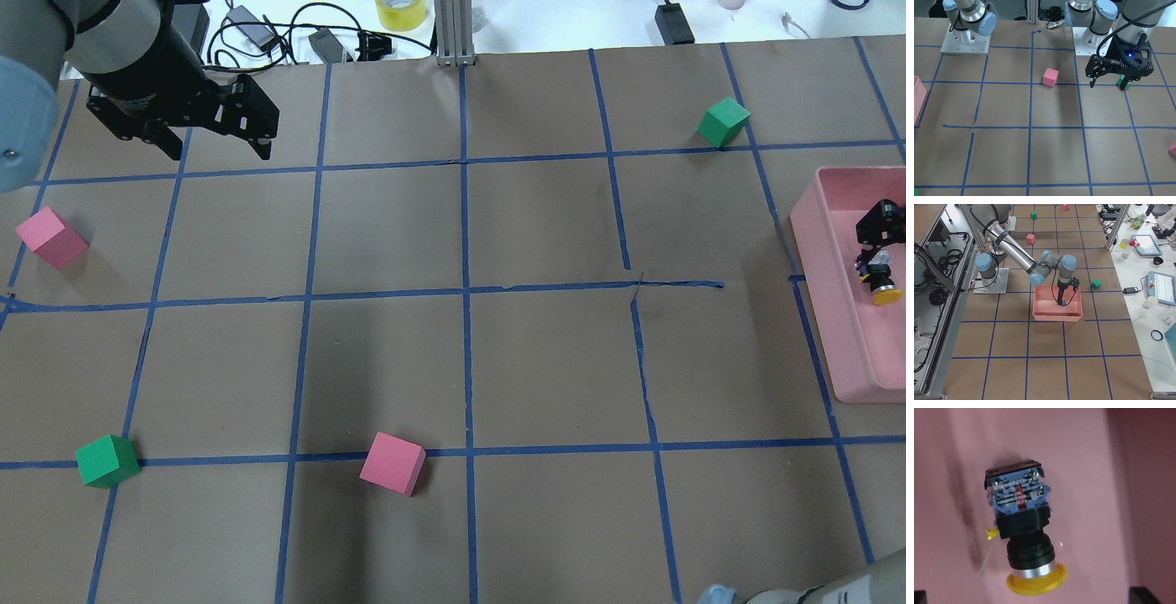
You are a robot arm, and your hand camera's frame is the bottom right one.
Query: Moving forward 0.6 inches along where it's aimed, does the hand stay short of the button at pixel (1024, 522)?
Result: yes
